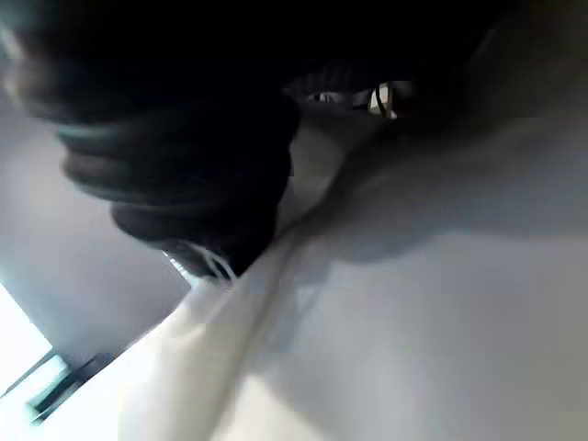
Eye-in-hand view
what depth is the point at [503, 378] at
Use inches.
roughly 4.1 inches

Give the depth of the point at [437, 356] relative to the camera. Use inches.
roughly 4.6 inches

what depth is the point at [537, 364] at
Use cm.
roughly 10.5 centimeters

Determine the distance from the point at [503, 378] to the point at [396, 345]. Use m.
roughly 0.037 meters

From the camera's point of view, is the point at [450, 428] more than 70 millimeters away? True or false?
true

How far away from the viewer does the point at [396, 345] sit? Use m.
roughly 0.126 meters

